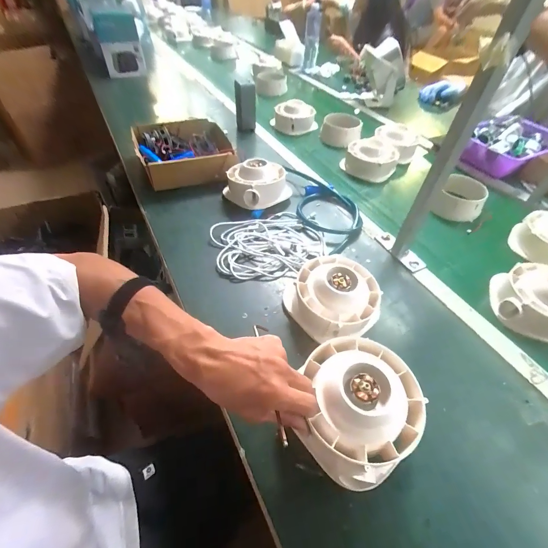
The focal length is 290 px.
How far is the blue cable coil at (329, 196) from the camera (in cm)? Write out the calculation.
Endpoints: (284, 166), (354, 241)
Actual span ≈ 23.3 cm
Apparent span = √((354 - 284)² + (241 - 166)²) = 103 px
Depth = focal length × actual span / apparent span = 290 × 23.3 / 103 = 65.6 cm
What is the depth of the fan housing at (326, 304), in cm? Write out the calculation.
Endpoints: (282, 299), (381, 299)
Actual span ≈ 15.5 cm
Apparent span = 381 - 282 = 99 px
Depth = focal length × actual span / apparent span = 290 × 15.5 / 99 = 45.4 cm
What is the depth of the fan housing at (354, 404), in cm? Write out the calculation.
Endpoints: (358, 336), (358, 491)
Actual span ≈ 16.7 cm
Apparent span = 491 - 336 = 155 px
Depth = focal length × actual span / apparent span = 290 × 16.7 / 155 = 31.2 cm
